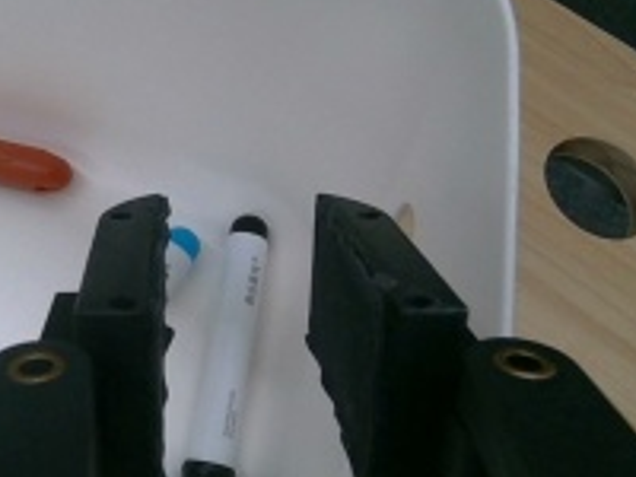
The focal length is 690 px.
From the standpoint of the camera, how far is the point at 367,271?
0.085m

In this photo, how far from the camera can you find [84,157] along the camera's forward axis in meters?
0.252

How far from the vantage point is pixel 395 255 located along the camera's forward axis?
3.53 inches

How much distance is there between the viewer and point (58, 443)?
5.7 cm

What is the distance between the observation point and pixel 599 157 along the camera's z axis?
34.6 centimetres

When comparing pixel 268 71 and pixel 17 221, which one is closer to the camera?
pixel 268 71

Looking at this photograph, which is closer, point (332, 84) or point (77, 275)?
point (332, 84)

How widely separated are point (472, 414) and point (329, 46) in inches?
5.26

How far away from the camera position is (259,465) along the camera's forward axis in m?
0.239

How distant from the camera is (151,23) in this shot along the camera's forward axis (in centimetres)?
19.4

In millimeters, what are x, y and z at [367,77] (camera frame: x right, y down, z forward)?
(12, -43, 188)

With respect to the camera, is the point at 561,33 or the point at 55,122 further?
the point at 561,33

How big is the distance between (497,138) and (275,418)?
14.6 cm

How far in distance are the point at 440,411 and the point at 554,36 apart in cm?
31.8

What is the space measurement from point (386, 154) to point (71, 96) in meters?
0.114

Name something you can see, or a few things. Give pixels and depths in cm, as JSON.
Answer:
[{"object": "bin", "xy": [465, 27], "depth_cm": 15.4}, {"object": "light-blue-tipped marker", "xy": [186, 249], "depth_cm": 24.9}, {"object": "black-capped white marker", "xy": [224, 380], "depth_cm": 23.8}]

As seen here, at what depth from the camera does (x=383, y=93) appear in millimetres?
186

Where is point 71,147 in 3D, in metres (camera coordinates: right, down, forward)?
(-0.093, -0.034, 0.250)
